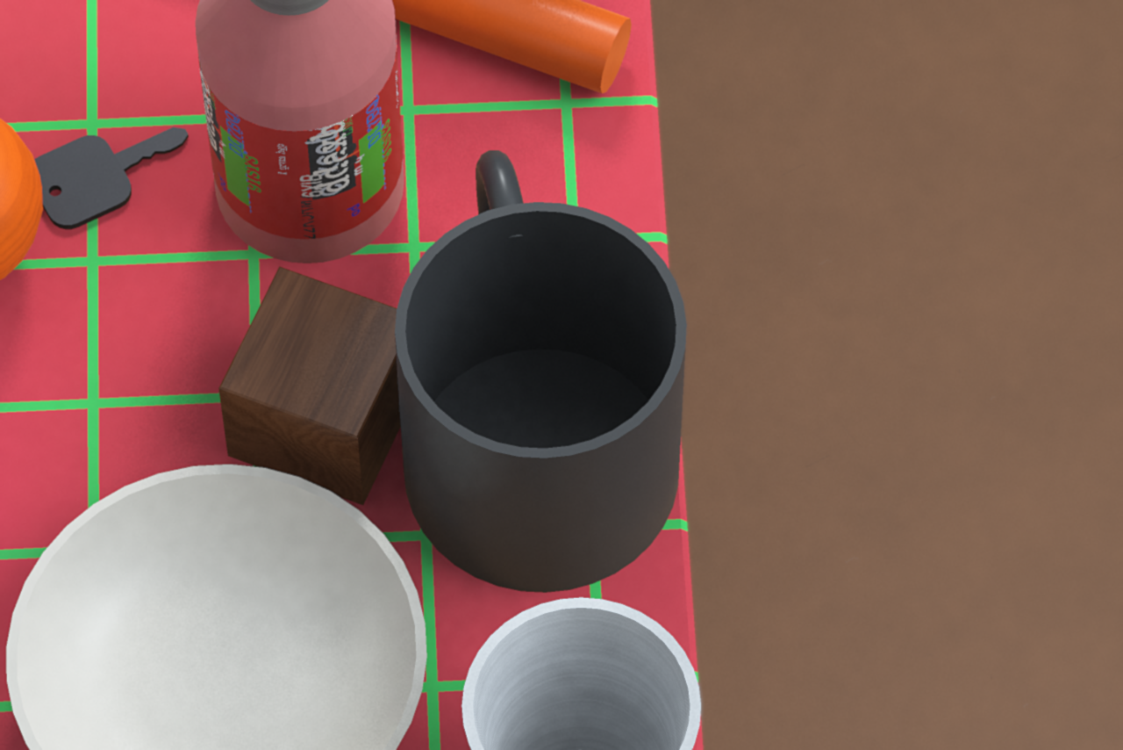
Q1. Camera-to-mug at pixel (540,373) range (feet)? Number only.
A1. 4.6

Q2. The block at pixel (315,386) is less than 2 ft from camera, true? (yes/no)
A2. no

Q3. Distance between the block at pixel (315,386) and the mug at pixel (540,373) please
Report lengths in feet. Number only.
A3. 0.3

